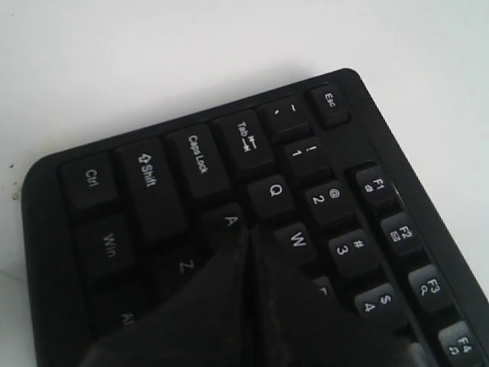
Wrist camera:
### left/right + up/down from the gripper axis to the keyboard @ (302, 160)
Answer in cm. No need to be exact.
2 centimeters right, 3 centimeters up

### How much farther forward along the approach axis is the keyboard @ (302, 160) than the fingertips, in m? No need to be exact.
0.03 meters

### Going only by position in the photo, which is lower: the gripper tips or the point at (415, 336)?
the point at (415, 336)

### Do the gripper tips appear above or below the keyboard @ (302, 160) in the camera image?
below

